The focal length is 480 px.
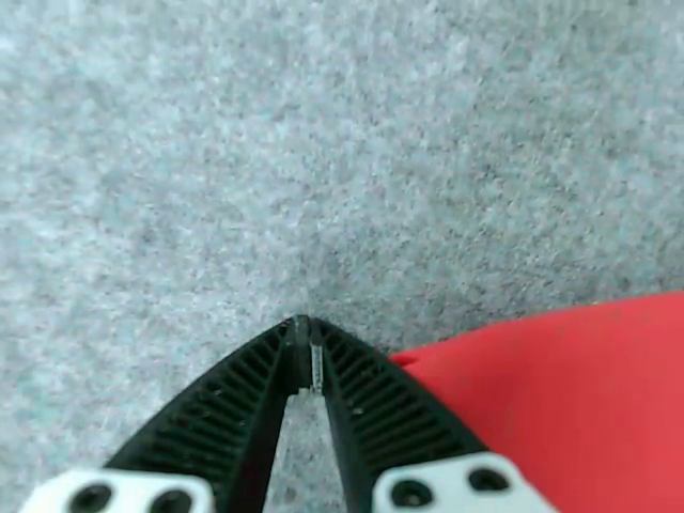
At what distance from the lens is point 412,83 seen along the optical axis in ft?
0.378

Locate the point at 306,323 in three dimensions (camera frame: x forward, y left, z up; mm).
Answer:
(120, 6, -18)

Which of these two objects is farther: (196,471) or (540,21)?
(540,21)

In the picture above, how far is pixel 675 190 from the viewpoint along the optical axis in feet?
0.416

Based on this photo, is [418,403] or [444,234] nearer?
[418,403]

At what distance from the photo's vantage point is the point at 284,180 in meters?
0.116

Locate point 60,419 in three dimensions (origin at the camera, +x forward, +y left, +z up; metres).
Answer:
(0.123, 0.068, -0.043)

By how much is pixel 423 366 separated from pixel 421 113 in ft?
0.201

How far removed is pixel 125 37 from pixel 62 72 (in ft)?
0.053

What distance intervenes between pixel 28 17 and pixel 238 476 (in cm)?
10.5

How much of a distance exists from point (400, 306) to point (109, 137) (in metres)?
0.080

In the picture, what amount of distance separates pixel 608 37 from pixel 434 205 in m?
0.058

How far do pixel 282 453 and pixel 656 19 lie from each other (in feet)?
0.472

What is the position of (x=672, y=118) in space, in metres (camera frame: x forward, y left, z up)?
(0.123, -0.087, 0.033)

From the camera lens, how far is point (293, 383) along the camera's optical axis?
11.6cm

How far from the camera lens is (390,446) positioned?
0.279 feet

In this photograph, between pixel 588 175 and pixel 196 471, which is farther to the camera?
pixel 588 175

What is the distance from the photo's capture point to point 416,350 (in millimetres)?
125

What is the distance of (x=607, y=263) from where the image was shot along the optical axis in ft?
0.422

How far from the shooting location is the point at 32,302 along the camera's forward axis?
11.8cm

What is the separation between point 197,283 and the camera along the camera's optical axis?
0.119 m
